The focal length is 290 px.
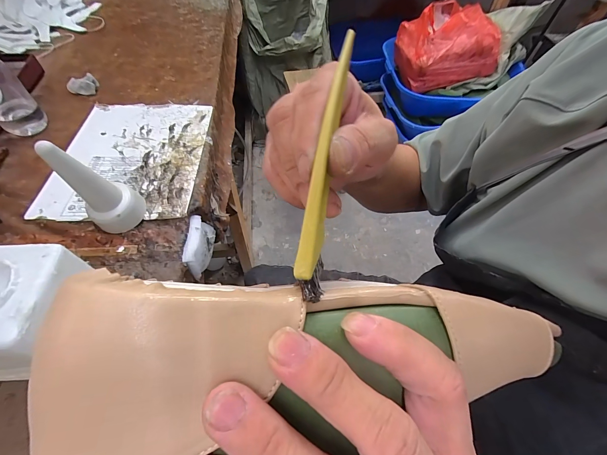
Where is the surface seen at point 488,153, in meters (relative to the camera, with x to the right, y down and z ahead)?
(0.161, -0.065, 0.250)

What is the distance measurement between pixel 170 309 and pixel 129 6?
113.4cm

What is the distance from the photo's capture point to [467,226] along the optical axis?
270 millimetres

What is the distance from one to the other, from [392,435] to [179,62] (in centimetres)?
83.5

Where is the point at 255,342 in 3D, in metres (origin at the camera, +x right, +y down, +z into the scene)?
(-0.017, 0.041, 0.102)

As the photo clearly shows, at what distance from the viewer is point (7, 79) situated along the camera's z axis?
1.570 feet

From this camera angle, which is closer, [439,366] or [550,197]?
[439,366]

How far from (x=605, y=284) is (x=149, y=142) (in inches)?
24.26

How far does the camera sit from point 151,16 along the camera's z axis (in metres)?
0.830

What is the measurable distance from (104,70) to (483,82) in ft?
4.531

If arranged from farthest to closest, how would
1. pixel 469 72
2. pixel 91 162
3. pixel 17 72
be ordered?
1. pixel 469 72
2. pixel 17 72
3. pixel 91 162

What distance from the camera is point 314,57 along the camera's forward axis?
3.995ft

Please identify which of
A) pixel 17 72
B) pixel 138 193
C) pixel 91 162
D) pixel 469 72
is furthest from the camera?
pixel 469 72

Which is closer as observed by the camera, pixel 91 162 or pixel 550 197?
pixel 550 197

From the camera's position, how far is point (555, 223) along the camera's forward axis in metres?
0.201

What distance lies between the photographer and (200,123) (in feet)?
1.853

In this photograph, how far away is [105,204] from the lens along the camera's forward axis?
38.3 centimetres

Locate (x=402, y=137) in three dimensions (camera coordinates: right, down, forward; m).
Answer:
(0.475, -0.434, 1.380)

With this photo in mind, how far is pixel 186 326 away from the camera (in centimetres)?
9.5

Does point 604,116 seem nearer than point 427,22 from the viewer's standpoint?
Yes

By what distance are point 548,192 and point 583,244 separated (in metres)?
0.045

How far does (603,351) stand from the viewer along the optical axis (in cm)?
16.1

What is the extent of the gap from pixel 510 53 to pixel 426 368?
5.221ft
